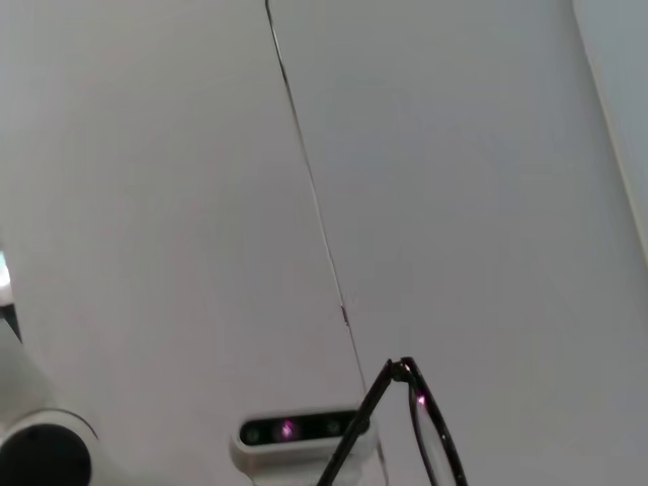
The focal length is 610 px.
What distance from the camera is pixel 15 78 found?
765mm

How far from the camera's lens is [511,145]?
30.06 inches

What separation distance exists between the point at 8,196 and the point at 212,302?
0.917ft

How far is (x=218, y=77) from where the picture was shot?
764 millimetres

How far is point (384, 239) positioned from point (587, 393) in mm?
310

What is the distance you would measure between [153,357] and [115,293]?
0.091 metres

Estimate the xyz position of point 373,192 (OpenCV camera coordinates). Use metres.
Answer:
(0.053, -0.064, 0.761)

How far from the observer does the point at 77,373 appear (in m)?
0.746

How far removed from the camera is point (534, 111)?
76.5cm

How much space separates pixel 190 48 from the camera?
76.6 centimetres

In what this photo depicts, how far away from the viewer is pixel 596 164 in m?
0.763

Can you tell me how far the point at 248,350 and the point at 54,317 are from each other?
0.779ft

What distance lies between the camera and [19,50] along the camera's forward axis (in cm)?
76.7

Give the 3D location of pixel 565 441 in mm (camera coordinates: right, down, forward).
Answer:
(285, 240, 751)

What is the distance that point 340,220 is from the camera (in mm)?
760

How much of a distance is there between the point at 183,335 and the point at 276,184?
0.713 feet

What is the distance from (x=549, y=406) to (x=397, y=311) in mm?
217

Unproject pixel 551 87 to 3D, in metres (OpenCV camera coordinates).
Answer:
(0.273, -0.194, 0.765)
